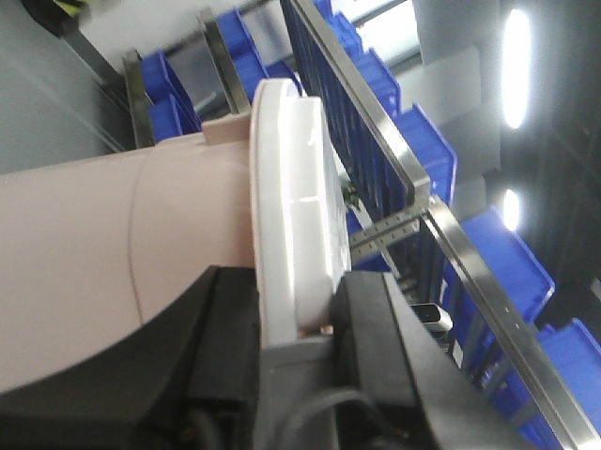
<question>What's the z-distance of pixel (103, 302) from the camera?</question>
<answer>125 mm.</answer>
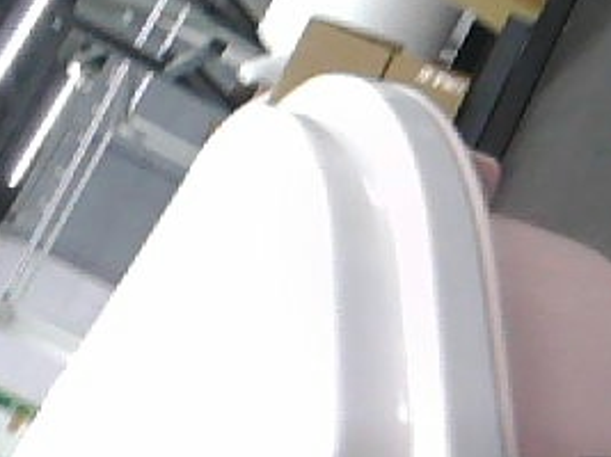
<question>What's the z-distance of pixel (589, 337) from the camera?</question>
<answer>154 mm.</answer>
